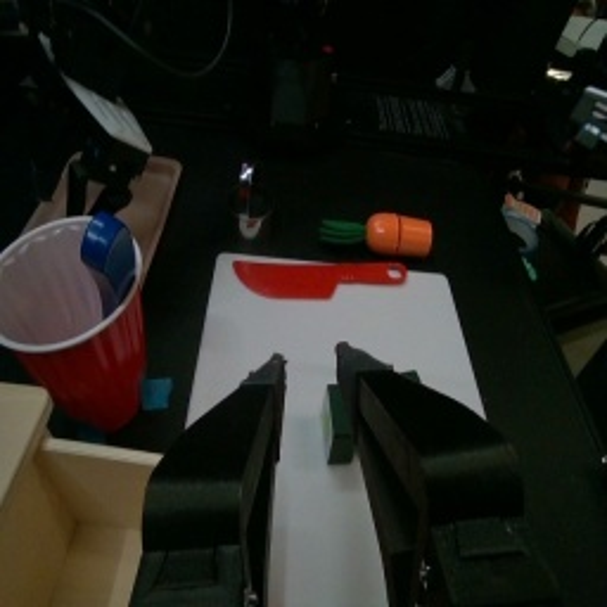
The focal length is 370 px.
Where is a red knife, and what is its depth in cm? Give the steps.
Pixel: (321, 278)
Endpoints: (240, 280), (401, 283)
Size in the image = sqrt((401 - 240)^2 + (283 - 280)^2) = 161 px
True size ≈ 17.2 cm
Depth = focal length * true size / size in the image = 370 * 17.2 / 161 = 39.5 cm
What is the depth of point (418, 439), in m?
0.078
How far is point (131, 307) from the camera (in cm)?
24.0
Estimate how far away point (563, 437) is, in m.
0.318
